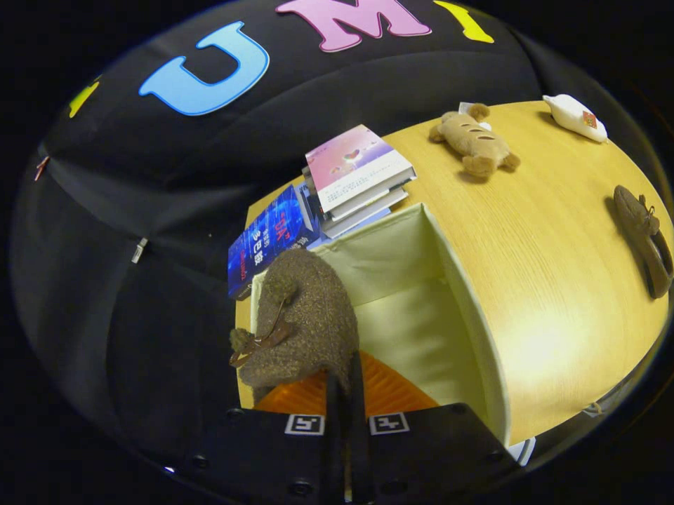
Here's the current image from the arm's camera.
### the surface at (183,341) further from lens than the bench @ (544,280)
yes

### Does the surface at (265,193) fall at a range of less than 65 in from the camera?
yes

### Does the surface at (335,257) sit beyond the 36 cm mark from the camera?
no

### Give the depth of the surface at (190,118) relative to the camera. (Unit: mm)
419 mm

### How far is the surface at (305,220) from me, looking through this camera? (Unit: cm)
41.5 cm

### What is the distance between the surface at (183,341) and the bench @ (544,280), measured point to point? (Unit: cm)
95.7 cm

